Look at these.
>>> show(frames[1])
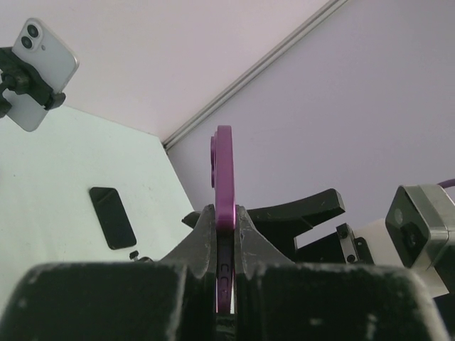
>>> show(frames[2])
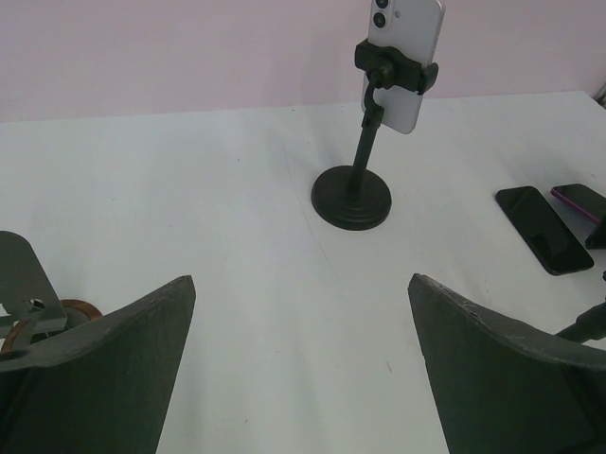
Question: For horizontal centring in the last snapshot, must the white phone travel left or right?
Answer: left

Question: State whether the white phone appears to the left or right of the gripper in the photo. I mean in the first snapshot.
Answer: left

